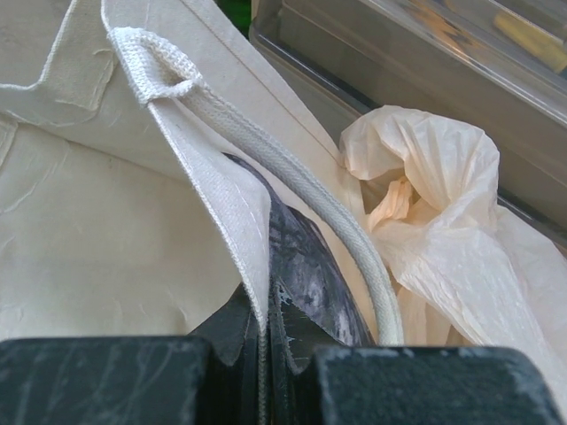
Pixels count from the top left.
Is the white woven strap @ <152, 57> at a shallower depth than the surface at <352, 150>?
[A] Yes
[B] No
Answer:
[A] Yes
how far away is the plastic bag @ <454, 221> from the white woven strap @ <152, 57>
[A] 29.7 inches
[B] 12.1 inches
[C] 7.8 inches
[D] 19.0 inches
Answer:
[C] 7.8 inches
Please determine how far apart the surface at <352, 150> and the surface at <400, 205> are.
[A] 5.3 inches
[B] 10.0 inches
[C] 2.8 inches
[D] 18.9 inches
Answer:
[C] 2.8 inches
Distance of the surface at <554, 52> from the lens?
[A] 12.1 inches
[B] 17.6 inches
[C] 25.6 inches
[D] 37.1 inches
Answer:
[A] 12.1 inches
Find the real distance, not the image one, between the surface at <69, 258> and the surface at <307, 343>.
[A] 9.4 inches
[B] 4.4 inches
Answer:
[A] 9.4 inches
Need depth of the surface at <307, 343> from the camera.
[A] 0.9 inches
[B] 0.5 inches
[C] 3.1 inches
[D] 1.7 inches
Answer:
[C] 3.1 inches
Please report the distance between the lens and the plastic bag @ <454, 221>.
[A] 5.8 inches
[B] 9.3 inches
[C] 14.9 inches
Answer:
[B] 9.3 inches
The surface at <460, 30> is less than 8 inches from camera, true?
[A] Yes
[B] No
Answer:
[B] No
